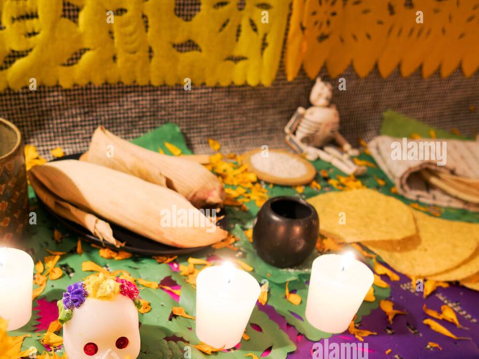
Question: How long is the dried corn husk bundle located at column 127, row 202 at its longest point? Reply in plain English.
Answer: Roughly 6.5 inches at its longest.

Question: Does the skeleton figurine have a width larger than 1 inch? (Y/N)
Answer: Y

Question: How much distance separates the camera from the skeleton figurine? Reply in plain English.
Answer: 27.9 inches.

